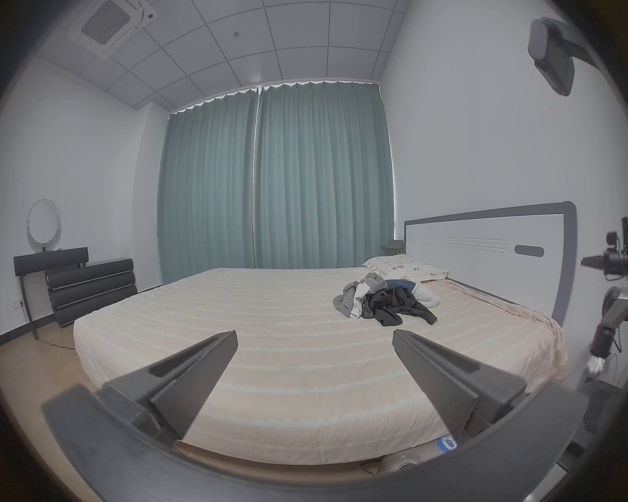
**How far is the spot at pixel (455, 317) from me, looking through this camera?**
0.53m

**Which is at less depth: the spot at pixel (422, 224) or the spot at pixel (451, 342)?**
The spot at pixel (451, 342)

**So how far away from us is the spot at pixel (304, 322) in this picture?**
0.62m

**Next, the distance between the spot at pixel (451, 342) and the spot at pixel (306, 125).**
2.41m

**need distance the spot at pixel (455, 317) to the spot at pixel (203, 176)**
2.78m

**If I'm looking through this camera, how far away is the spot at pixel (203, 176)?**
1.93m

